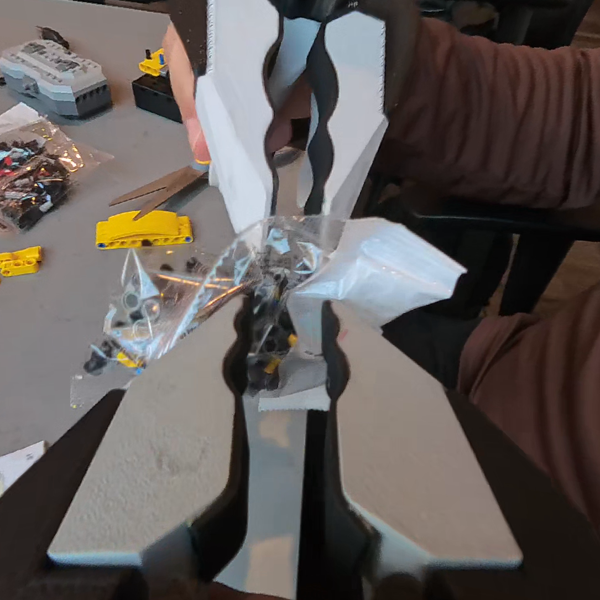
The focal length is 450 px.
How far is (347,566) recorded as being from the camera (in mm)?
72

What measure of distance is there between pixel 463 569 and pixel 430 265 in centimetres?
9.9

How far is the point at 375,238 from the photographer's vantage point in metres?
0.142

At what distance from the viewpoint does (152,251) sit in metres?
0.345

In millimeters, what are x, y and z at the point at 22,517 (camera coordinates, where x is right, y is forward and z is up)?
(-43, 64, -34)

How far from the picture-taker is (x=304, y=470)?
0.253 metres

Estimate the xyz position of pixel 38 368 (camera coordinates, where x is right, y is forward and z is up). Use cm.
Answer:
(-16.3, 27.0, -4.5)

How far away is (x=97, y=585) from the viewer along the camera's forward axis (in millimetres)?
56

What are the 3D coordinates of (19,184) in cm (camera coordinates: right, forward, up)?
(-22.7, 36.7, 9.0)

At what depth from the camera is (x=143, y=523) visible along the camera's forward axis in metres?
0.064

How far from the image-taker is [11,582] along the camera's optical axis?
5.6cm

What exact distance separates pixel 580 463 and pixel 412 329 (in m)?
0.197

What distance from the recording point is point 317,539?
0.232 m

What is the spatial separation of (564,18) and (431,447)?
1125 mm

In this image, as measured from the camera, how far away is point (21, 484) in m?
0.070
